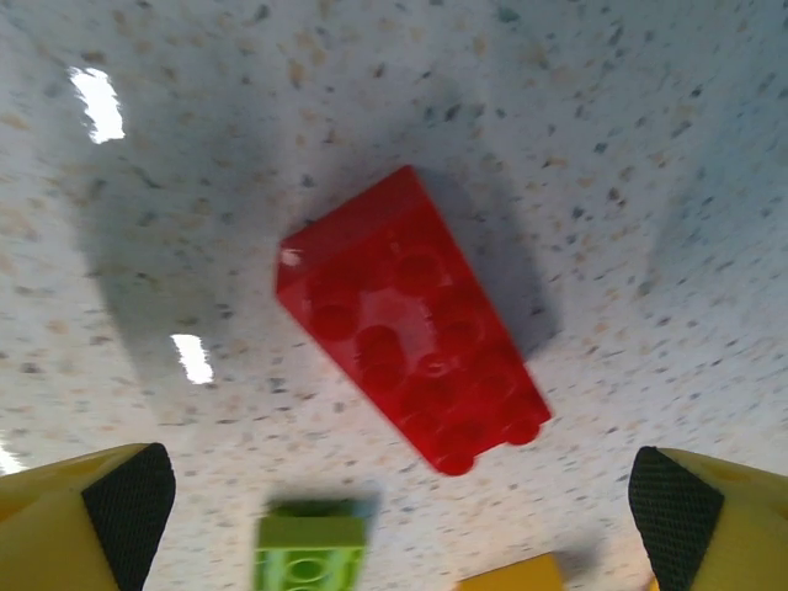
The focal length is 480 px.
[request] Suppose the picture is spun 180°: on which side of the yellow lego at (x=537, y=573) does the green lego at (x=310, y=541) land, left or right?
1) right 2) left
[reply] 1)
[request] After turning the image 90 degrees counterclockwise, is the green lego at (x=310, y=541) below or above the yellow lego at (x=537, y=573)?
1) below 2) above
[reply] 1)
